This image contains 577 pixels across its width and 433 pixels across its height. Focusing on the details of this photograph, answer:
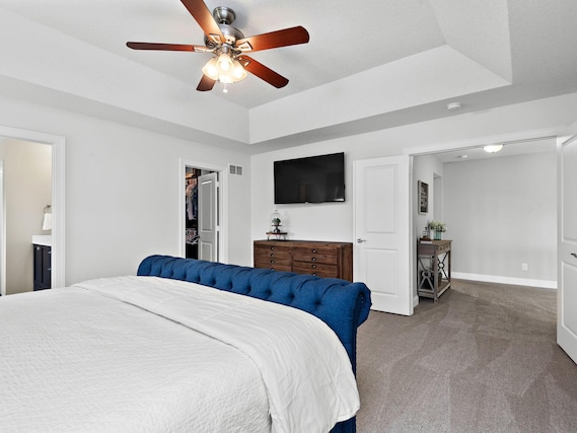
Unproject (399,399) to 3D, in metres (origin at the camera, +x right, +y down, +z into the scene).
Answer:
(0.72, 1.18, 2.03)

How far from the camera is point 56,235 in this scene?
300cm

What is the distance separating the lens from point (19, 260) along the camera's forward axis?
4.37 meters

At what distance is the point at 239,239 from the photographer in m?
4.95

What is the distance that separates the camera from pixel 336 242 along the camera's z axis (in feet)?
14.1

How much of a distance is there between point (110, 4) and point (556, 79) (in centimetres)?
352

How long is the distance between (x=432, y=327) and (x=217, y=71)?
323 centimetres

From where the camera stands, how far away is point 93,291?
202 centimetres

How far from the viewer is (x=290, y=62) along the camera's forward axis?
3119 millimetres

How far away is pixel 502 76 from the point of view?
263 cm

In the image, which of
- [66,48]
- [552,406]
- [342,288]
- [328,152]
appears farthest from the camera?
[328,152]

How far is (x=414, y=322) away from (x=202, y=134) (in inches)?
132

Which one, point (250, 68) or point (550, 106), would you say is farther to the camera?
point (550, 106)

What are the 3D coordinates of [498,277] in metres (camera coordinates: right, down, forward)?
(3.81, 1.11, 5.67)

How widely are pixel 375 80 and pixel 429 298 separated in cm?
312

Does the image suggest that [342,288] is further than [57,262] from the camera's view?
No

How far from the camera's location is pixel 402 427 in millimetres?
1760

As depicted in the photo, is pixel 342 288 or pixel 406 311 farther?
pixel 406 311

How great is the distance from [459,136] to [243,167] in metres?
3.06

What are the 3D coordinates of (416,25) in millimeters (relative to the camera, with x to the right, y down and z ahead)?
(1041, -1551, 2550)

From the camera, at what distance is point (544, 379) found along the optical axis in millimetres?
2252

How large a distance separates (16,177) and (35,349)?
4486 mm

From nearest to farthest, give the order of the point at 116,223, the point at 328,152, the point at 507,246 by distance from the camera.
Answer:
1. the point at 116,223
2. the point at 328,152
3. the point at 507,246
